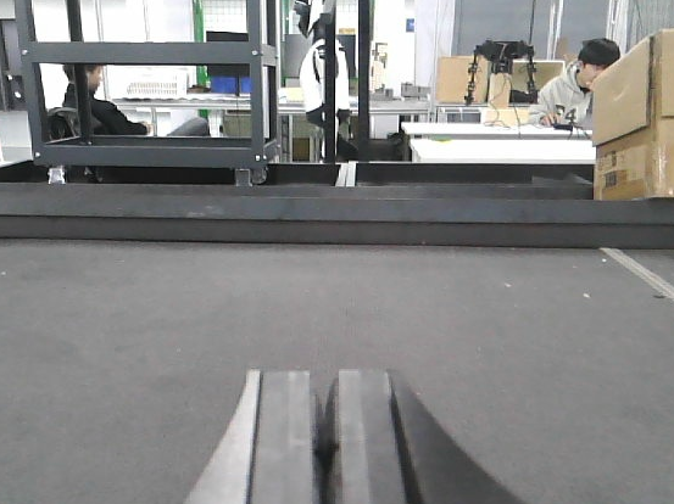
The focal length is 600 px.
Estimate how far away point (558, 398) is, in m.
0.548
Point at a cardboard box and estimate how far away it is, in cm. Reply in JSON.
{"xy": [651, 98], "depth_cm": 94.1}
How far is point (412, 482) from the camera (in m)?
0.082
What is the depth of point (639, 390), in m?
0.557
